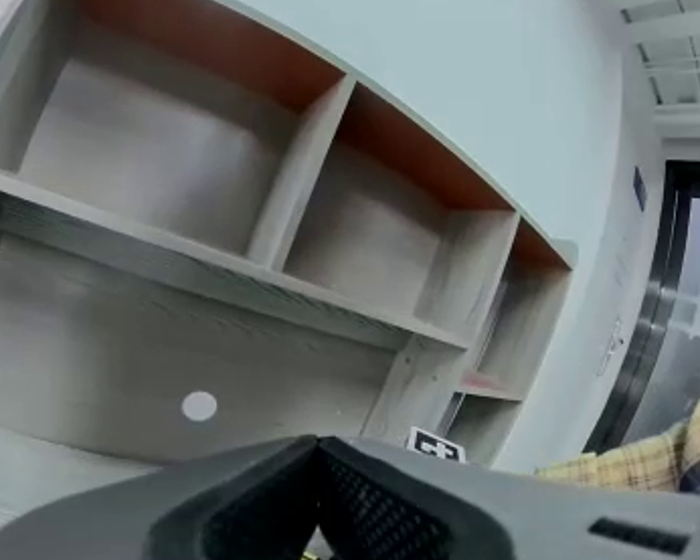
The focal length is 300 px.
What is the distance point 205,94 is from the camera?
31.8 centimetres

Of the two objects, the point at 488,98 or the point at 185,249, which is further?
the point at 488,98

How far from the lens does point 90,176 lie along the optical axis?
0.271 m

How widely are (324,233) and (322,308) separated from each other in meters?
0.107

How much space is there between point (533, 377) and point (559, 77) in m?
0.784

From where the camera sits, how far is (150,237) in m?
0.212

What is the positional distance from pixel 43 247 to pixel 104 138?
14.8 centimetres

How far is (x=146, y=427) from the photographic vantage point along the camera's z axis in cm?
35.3

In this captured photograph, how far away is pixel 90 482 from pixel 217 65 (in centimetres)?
55.0

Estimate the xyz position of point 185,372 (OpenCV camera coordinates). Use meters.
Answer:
(-0.224, 0.128, 0.369)

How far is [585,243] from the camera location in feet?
2.864

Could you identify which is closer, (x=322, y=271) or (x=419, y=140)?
(x=419, y=140)

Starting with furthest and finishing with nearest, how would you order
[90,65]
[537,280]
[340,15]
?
1. [537,280]
2. [340,15]
3. [90,65]

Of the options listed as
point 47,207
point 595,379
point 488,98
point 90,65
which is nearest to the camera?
point 47,207

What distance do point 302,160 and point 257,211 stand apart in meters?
0.123

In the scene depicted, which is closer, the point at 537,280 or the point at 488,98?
the point at 488,98

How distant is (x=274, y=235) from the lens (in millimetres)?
286

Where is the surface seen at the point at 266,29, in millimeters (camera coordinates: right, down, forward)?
(-71, -231, 228)

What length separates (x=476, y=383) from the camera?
0.500 m

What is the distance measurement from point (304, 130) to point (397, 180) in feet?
0.634

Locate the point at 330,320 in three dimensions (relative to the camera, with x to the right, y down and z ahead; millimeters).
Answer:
(-28, 60, 444)

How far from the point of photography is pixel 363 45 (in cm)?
40.4

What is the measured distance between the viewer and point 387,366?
0.531 meters
